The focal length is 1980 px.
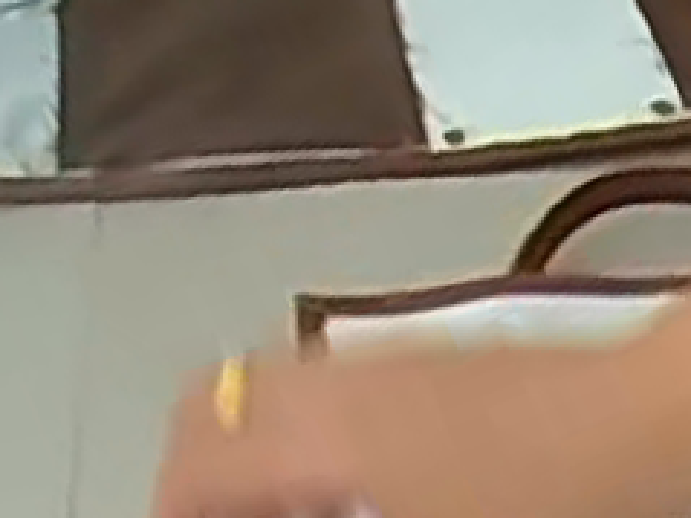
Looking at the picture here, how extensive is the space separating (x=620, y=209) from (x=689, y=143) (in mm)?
45

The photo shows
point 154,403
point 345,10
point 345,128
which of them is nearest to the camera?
point 154,403

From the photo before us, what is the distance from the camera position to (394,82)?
0.719 metres

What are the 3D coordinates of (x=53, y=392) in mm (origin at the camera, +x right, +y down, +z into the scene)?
(-88, 40, 602)

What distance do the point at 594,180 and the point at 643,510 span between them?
0.219 m

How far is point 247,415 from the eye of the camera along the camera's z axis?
44.5 centimetres

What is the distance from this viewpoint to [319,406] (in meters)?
0.443

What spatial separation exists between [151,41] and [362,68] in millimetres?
78

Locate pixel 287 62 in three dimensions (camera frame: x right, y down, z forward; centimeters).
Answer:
(-2.1, -7.1, 71.4)

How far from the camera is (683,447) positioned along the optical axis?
415mm

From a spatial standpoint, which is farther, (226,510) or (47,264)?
(47,264)

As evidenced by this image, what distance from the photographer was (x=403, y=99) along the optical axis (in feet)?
2.334

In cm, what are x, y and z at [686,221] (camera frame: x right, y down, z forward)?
(10.9, -1.2, 62.9)

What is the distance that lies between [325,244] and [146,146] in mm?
69

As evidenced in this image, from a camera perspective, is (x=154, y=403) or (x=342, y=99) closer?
(x=154, y=403)

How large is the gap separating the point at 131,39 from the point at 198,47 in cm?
2.3

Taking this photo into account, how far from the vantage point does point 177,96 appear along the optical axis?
66.9 cm

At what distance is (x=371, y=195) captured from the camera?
2.157 feet

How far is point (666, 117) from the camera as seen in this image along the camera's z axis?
0.678 meters

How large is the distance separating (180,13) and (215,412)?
301mm

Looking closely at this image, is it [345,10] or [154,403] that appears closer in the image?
[154,403]

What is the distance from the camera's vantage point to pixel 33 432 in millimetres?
593

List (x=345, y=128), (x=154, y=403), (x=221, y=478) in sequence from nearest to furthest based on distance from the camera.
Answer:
1. (x=221, y=478)
2. (x=154, y=403)
3. (x=345, y=128)
